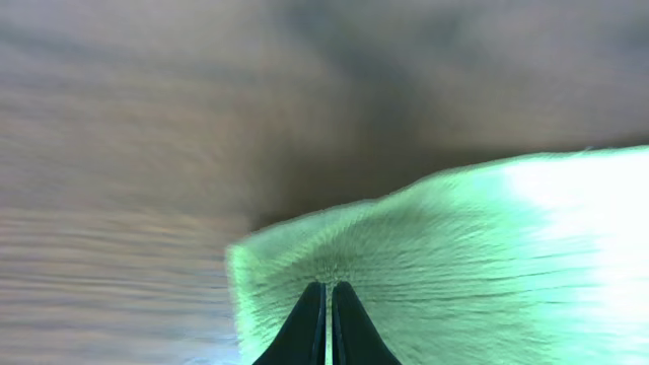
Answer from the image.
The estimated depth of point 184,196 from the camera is 16 cm.
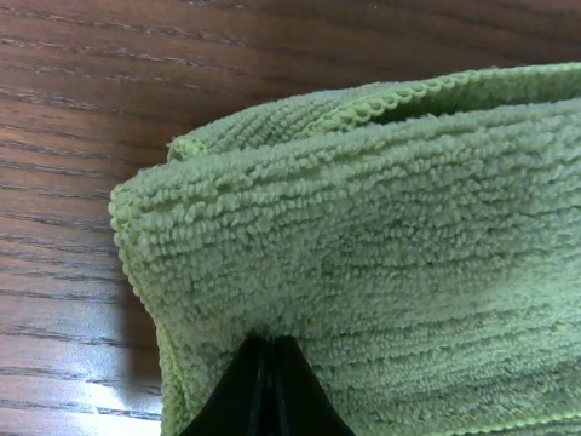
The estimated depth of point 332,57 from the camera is 9 cm.
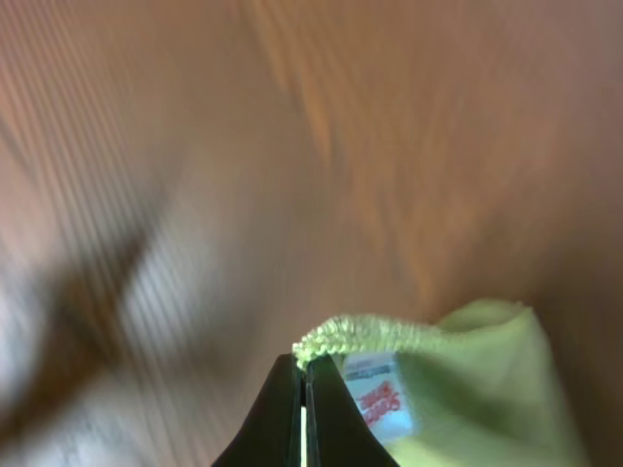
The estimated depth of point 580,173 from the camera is 29 cm.
